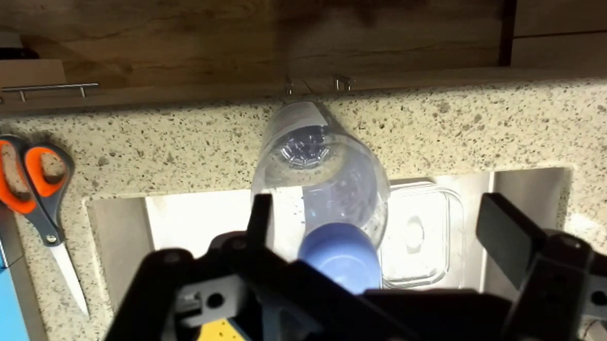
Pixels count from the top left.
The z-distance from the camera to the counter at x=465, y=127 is fifteen inches.
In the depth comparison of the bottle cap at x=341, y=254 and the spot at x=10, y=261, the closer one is the bottle cap at x=341, y=254.
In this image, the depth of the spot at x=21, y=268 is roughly fifteen inches.
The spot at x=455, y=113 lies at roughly fifteen inches from the camera.
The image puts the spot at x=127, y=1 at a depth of forty-five inches.
